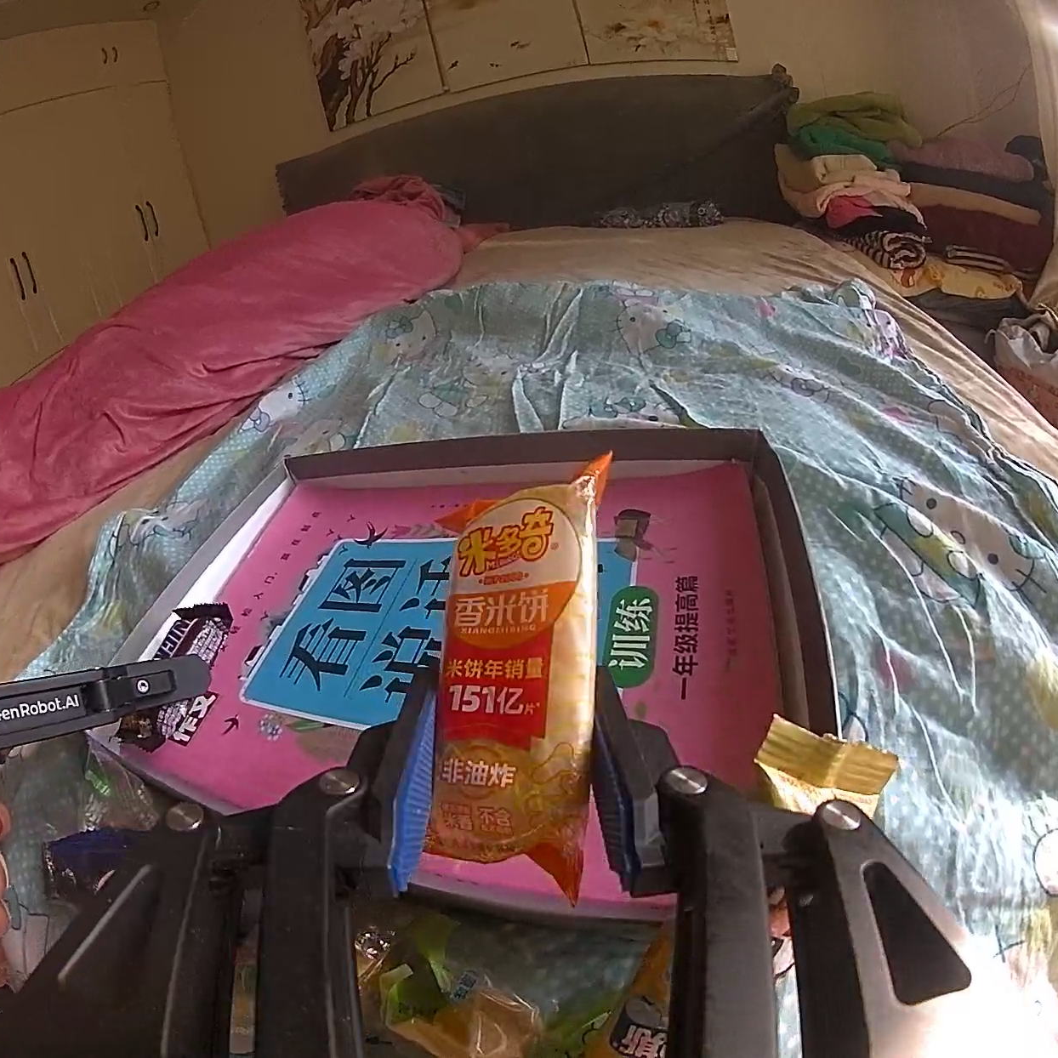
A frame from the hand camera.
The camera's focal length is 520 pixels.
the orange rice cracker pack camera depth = 0.103 m
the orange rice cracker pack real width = 0.032 m
